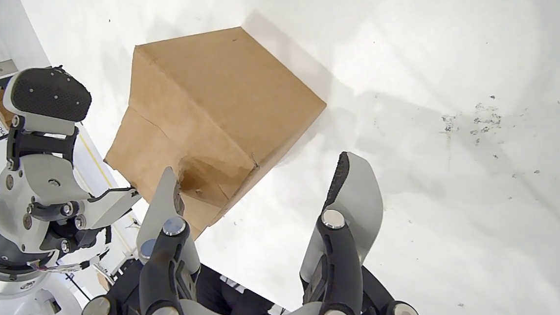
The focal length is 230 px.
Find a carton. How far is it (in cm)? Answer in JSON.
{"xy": [220, 100], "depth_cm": 11.0}
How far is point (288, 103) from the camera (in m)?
0.131
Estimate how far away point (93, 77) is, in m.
0.330
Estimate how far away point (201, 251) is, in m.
0.428
